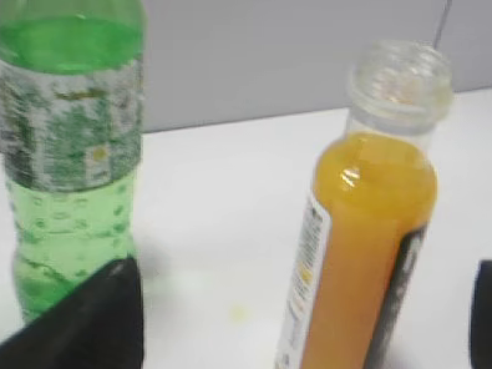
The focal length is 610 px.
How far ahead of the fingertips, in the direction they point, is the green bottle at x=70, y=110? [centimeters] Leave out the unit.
14

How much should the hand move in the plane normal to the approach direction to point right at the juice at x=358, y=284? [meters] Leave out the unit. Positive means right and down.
[0.02, 0.07]

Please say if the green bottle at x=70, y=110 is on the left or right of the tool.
left

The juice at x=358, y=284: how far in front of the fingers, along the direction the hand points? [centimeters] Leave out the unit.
11

